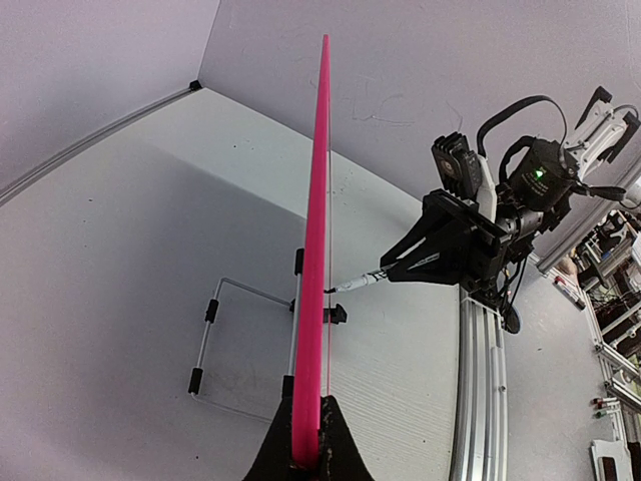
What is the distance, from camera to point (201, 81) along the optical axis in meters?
0.84

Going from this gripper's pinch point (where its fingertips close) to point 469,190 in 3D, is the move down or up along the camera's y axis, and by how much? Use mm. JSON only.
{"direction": "up", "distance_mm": 89}

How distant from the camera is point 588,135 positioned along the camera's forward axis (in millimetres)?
342

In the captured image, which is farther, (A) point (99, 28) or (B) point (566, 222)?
(B) point (566, 222)

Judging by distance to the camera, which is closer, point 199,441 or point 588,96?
point 199,441

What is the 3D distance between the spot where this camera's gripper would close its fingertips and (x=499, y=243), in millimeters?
248

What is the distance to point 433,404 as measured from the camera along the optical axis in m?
0.41

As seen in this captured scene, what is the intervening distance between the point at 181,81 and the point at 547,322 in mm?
1059

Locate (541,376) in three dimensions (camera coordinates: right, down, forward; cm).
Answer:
(44.2, 27.3, 51.7)

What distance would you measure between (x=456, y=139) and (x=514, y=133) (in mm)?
543

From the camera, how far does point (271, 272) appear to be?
0.46m

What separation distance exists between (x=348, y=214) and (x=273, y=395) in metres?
0.36

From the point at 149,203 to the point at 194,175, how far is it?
10.4 centimetres

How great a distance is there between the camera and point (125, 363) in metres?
0.30

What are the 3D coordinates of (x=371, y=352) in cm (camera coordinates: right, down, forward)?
(7.9, 15.8, 43.5)

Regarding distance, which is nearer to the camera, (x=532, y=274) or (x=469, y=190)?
(x=469, y=190)

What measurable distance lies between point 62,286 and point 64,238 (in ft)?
0.24

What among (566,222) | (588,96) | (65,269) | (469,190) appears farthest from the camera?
(566,222)

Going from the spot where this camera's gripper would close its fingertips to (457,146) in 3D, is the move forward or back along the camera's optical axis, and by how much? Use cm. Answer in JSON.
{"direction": "forward", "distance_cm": 15.5}

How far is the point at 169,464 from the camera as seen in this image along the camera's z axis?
25.3 centimetres

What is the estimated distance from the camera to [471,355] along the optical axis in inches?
19.32

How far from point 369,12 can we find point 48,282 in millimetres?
743

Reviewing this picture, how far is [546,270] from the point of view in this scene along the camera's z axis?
78.0cm

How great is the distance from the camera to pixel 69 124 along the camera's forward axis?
0.47 m

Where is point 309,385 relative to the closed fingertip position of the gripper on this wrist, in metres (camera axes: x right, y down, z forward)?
(-0.001, -0.019, -0.023)

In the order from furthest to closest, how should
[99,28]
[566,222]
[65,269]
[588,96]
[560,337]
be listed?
[566,222], [560,337], [588,96], [99,28], [65,269]

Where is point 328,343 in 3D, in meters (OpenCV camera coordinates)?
(0.020, 0.138, 0.420)
